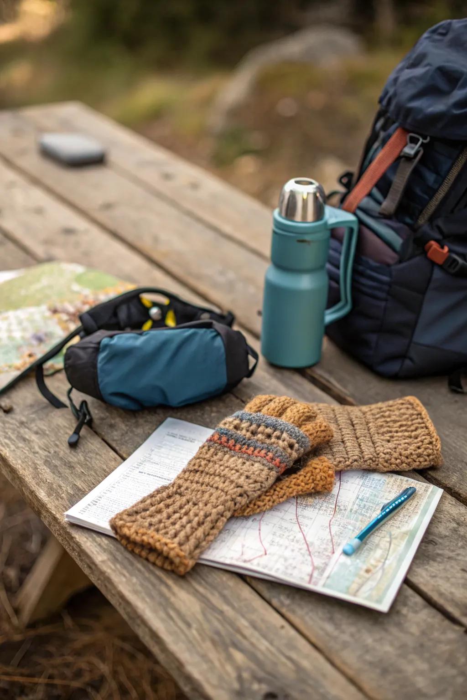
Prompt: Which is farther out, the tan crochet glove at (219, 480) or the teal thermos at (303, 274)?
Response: The teal thermos.

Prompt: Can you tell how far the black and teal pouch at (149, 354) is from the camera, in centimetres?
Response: 114.4 centimetres.

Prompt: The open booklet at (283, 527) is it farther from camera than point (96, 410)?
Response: Nope.

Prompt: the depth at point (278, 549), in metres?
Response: 0.994 metres.

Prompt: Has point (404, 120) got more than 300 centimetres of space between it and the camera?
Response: Nope.

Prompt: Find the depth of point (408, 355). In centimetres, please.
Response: 122.1 centimetres.

